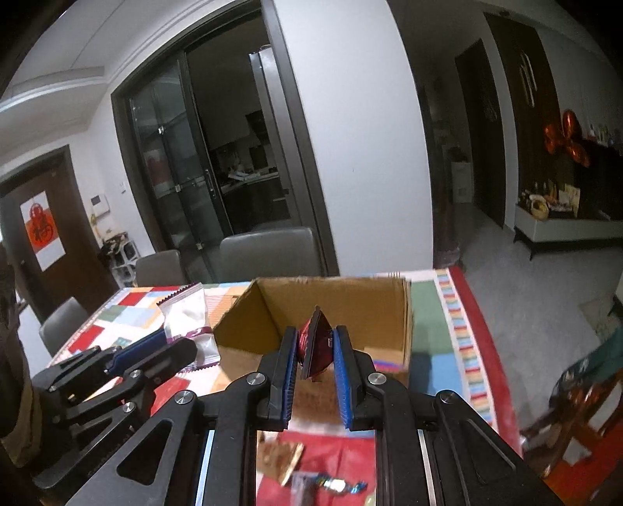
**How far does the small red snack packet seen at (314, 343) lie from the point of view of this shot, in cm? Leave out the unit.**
11.4

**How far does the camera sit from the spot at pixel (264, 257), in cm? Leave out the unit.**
73.8

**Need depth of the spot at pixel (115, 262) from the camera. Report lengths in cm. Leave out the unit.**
170.9

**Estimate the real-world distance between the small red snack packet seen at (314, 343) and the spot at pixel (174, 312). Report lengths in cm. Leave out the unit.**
11.1

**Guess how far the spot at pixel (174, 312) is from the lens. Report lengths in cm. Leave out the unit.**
15.3

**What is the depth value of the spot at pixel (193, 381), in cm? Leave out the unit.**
39.3

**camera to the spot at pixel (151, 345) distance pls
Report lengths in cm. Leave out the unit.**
13.1

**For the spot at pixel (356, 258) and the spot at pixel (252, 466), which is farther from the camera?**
spot at pixel (356, 258)

